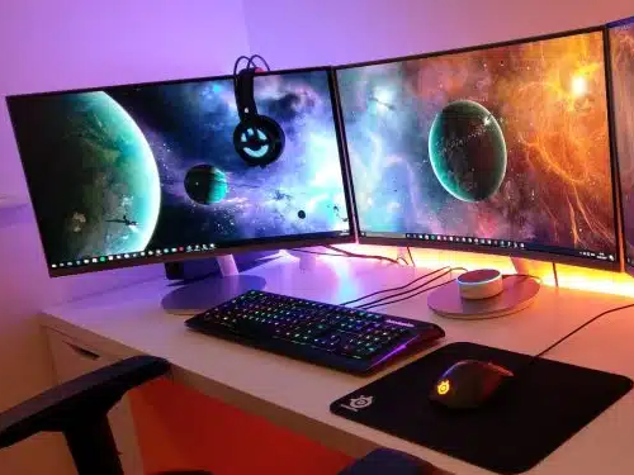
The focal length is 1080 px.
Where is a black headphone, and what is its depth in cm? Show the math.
Position in the image: (252, 124)
Opposite edges: (241, 56), (263, 166)
Apparent size = sqrt((263 - 241)^2 + (166 - 56)^2) = 112 px
True size ≈ 22.7 cm
Depth = focal length * true size / apparent size = 1080 * 22.7 / 112 = 218.9 cm
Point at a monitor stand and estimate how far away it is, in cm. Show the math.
Position in the image: (492, 304)
Opposite edges: (431, 309), (540, 285)
Apparent size = sqrt((540 - 431)^2 + (309 - 285)^2) = 112 px
True size ≈ 20.8 cm
Depth = focal length * true size / apparent size = 1080 * 20.8 / 112 = 200.6 cm
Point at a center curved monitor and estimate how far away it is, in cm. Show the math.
Position in the image: (486, 151)
Opposite edges: (346, 133), (610, 164)
Apparent size = sqrt((610 - 346)^2 + (164 - 133)^2) = 266 px
True size ≈ 48.8 cm
Depth = focal length * true size / apparent size = 1080 * 48.8 / 266 = 198.1 cm
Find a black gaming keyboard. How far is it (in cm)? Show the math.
Position in the image: (313, 331)
Opposite edges: (187, 321), (443, 336)
Apparent size = sqrt((443 - 187)^2 + (336 - 321)^2) = 256 px
True size ≈ 45.0 cm
Depth = focal length * true size / apparent size = 1080 * 45.0 / 256 = 189.8 cm
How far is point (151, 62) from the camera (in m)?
2.53
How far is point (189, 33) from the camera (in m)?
2.60
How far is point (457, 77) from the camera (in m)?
2.00
